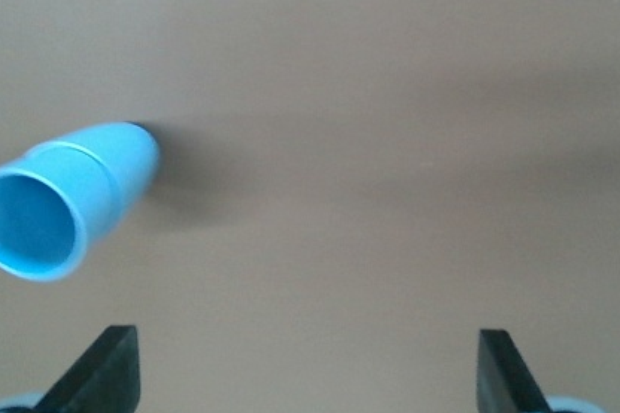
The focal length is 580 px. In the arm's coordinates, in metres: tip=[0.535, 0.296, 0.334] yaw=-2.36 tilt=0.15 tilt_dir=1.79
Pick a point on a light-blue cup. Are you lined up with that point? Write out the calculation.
Light-blue cup: at (39, 209)
Where the gripper would land: (368, 108)
Error right in the picture ~ -0.235 m
Error up in the picture ~ -0.055 m
Picture right, in the arm's axes = (cos(yaw), sin(yaw)) = (cos(-2.36), sin(-2.36)) = (-0.710, -0.704)
Picture up, in the arm's axes = (-sin(yaw), cos(yaw)) = (0.704, -0.710)
Move = error right * picture right + error up * picture up = -0.235 * (-0.710, -0.704) + (-0.055) * (0.704, -0.710) = (0.128, 0.204) m
Target = tip + move = (0.535, 0.296) + (0.128, 0.204) = (0.663, 0.500) m
Distance to move = sqrt(0.128**2 + 0.204**2) = 0.241 m
Lined up (within 0.02 m)? 0.241 >= 0.02, so no
